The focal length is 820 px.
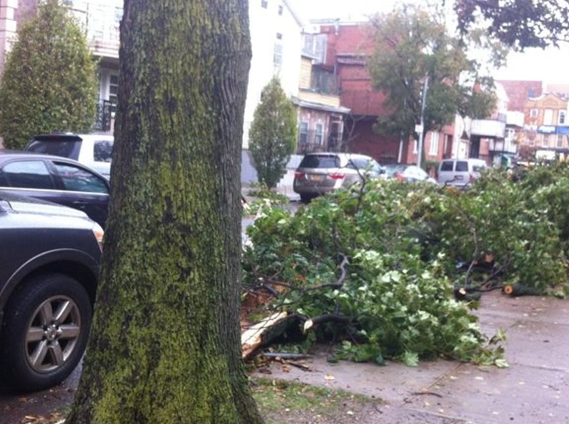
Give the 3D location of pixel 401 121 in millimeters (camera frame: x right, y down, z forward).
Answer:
(6536, -5020, 45318)

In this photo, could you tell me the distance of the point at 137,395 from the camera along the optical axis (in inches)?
143

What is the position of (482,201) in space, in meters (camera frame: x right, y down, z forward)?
(2.75, -0.15, 11.29)

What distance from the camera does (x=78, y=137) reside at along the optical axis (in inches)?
523

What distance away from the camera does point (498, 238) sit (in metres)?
10.7

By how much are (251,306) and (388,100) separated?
38.3m

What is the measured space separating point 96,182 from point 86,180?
0.45 feet

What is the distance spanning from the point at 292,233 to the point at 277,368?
101 inches

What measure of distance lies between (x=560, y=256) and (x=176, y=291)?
9.53m

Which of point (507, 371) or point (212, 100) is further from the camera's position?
point (507, 371)

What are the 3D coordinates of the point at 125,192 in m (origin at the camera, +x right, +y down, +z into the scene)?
(-0.73, -0.09, 3.75)

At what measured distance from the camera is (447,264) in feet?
34.9

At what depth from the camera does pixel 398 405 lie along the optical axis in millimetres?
5495

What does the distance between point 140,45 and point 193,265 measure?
104 cm

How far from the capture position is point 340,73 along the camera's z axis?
173 feet

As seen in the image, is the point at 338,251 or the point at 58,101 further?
the point at 58,101

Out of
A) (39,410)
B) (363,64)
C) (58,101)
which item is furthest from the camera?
(363,64)

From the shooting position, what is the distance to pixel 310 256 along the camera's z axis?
28.1 ft

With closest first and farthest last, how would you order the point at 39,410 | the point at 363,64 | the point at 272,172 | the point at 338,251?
the point at 39,410 < the point at 338,251 < the point at 272,172 < the point at 363,64

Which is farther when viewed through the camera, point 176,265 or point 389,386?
point 389,386

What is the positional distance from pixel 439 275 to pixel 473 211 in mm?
1738

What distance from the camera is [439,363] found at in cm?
681

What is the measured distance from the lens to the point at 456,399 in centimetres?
572
